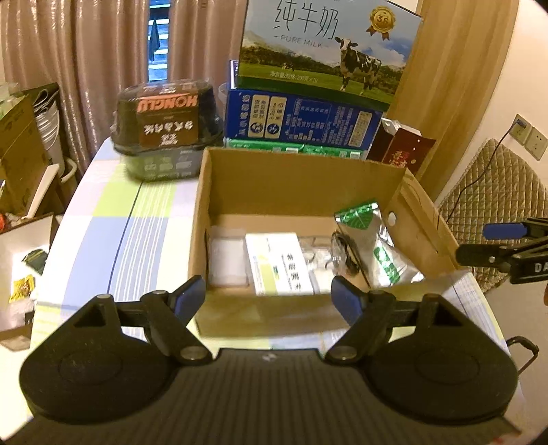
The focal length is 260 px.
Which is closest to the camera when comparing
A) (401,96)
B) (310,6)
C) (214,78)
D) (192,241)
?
(192,241)

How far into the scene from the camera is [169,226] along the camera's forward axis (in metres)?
0.390

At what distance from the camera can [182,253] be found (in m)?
0.362

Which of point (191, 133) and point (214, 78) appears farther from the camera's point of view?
point (214, 78)

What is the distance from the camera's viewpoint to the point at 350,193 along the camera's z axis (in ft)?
1.376

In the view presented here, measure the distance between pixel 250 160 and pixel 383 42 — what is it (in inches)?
11.26

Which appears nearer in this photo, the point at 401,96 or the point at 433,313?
the point at 433,313

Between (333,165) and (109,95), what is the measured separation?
1.385m

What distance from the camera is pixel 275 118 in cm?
40.0

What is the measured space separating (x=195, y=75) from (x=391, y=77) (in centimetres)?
118.2

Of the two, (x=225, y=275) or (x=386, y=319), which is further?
(x=225, y=275)

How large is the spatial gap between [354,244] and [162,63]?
1.493 m

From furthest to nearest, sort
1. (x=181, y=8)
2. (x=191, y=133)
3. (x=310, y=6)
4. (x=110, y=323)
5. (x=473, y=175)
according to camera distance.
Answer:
(x=181, y=8) → (x=473, y=175) → (x=191, y=133) → (x=310, y=6) → (x=110, y=323)

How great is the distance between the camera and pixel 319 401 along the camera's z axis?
0.043 meters

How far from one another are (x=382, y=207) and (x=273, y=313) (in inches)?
12.79

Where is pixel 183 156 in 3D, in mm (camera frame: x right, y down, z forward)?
(-150, -108, 419)

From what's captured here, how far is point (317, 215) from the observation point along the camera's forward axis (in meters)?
0.452

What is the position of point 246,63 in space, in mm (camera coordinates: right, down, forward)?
(-33, -225, 323)

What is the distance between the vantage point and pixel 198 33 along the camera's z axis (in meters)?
1.022

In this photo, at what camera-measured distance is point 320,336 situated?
0.306 meters

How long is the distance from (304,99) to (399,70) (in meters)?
0.178

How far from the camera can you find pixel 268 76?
0.341 meters

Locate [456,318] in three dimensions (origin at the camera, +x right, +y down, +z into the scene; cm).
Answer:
(6.5, 3.5, 6.7)
